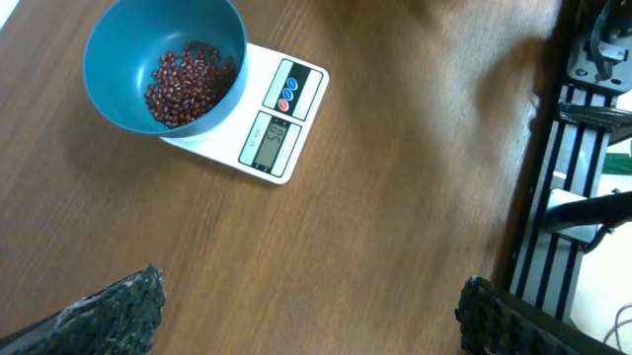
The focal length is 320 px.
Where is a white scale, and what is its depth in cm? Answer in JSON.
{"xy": [255, 142], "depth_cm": 37.5}
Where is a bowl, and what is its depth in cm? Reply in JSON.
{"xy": [145, 28], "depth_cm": 36.1}
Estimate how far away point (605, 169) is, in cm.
35.9
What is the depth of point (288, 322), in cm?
34.9
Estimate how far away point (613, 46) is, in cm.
35.6
